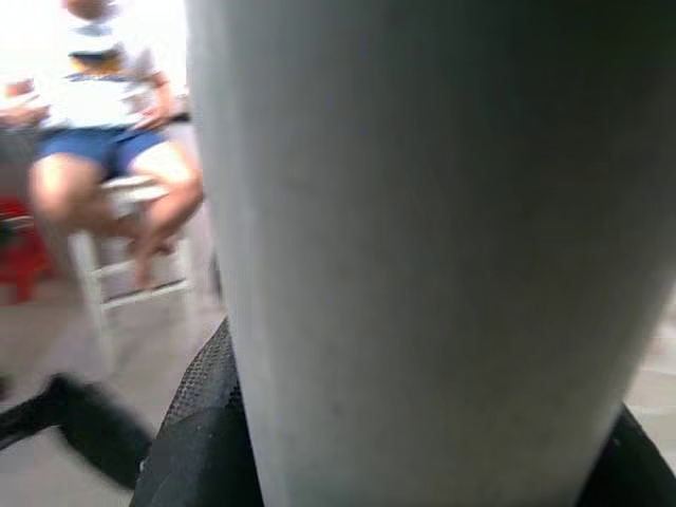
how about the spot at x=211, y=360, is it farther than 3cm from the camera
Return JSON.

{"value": true}

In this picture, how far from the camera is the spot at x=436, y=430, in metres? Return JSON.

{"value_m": 0.055}

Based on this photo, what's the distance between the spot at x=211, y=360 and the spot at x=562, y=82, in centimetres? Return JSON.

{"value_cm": 5.9}

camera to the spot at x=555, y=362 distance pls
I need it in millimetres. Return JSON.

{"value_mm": 51}

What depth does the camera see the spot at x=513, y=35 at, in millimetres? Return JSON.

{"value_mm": 38}

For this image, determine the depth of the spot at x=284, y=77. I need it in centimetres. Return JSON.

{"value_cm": 4.3}

